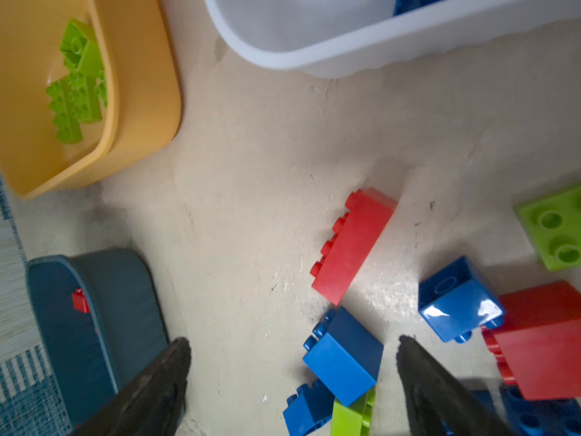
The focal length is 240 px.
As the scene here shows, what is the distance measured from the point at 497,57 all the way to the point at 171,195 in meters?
0.26

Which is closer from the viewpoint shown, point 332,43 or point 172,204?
point 332,43

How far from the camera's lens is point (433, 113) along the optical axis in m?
0.14

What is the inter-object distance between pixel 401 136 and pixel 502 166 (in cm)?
5.3

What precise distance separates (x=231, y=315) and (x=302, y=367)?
3.15 inches

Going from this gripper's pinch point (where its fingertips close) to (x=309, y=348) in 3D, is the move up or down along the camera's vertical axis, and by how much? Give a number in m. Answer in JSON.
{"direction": "down", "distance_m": 0.034}

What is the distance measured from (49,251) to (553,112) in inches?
24.95

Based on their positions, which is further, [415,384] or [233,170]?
[233,170]

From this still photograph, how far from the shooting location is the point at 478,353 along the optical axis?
0.479 ft

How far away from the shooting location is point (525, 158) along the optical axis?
0.12 m

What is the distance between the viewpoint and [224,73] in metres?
0.19

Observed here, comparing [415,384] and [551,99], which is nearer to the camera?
[415,384]

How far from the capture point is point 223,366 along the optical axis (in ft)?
0.86

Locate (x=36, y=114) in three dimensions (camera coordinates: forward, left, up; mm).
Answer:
(301, 309, 117)

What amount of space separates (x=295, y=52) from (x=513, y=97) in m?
0.11

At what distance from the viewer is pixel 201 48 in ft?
0.66

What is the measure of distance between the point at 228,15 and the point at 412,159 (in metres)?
0.12

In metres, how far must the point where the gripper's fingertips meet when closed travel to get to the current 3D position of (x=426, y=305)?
0.08

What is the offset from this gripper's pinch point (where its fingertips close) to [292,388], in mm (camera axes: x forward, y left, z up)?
(125, 0, -92)

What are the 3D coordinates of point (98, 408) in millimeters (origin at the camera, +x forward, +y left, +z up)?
(345, 266, -246)

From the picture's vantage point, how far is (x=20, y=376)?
20.05 inches

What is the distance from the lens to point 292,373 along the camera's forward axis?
217mm

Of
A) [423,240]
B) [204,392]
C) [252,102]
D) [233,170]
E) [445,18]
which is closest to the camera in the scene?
[445,18]

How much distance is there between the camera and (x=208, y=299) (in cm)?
25.3

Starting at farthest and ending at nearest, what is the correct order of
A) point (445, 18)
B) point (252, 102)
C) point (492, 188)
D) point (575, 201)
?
point (252, 102) > point (492, 188) > point (575, 201) > point (445, 18)

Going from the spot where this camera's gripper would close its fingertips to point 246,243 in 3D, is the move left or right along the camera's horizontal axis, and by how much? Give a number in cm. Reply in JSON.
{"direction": "left", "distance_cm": 4.1}

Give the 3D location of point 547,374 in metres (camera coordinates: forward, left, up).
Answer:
(0.107, -0.113, -0.065)
